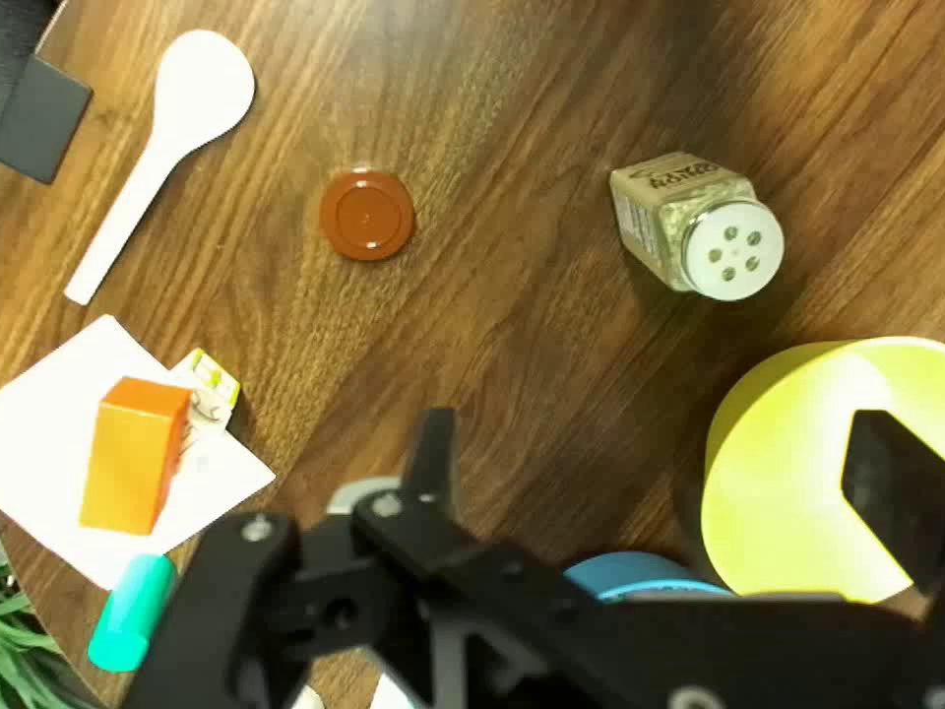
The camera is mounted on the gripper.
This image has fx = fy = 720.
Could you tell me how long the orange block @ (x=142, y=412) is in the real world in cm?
about 6.4 cm
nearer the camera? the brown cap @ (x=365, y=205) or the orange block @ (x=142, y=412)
the orange block
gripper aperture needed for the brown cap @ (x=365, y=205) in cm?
about 4.5 cm
